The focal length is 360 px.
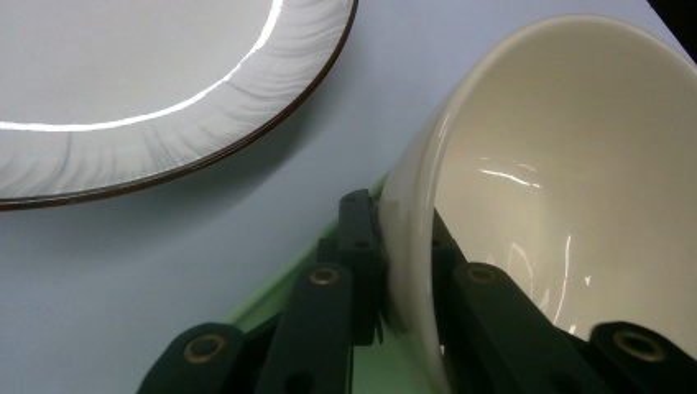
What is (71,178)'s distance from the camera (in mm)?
85

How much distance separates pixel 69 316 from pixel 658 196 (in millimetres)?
168

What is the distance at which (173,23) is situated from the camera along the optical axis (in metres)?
0.117

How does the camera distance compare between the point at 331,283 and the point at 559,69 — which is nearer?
the point at 331,283

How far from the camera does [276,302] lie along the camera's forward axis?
0.367 ft

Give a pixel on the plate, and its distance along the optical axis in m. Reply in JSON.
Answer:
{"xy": [148, 99], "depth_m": 0.108}

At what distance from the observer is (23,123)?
94 mm

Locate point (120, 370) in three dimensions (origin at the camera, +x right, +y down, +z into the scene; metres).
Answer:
(-0.061, 0.047, 0.095)

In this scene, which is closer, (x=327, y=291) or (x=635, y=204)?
(x=327, y=291)

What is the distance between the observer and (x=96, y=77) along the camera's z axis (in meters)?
0.105

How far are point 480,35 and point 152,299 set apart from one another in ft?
0.603

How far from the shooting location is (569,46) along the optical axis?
8.6 cm

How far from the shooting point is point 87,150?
0.095 m

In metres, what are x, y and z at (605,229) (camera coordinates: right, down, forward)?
(0.084, 0.010, 0.116)

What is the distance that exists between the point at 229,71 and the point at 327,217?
59 mm

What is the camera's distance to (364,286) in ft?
0.239

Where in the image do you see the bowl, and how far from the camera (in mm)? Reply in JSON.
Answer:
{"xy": [543, 189], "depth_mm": 129}

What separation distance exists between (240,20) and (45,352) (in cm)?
11.4

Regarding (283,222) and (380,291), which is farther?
(283,222)
